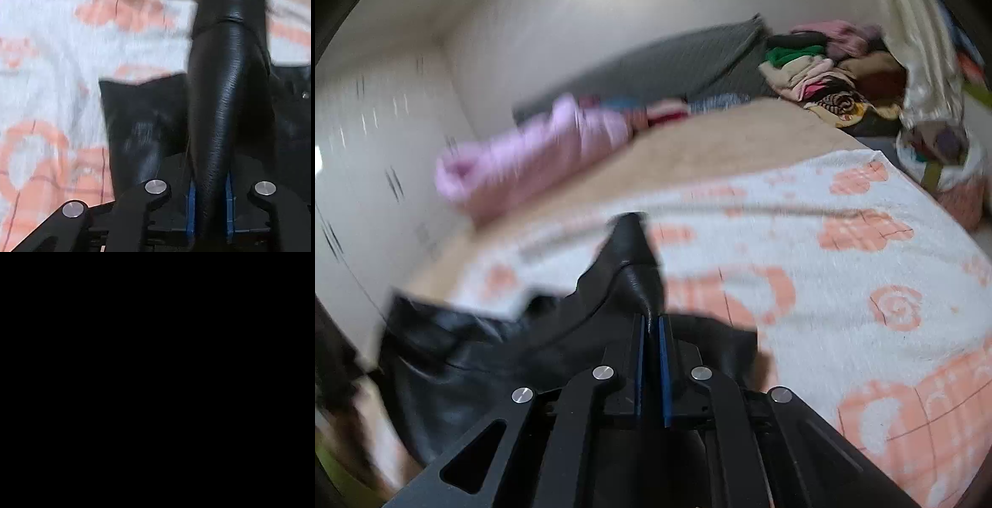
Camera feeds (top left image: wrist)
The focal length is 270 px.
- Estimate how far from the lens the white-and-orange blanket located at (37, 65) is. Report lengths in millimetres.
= 260
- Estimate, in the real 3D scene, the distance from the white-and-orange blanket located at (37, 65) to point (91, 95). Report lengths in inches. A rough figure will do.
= 3
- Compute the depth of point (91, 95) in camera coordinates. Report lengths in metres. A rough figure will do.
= 0.25
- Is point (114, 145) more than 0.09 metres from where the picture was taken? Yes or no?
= Yes
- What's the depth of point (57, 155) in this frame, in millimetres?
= 212
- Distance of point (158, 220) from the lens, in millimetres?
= 73
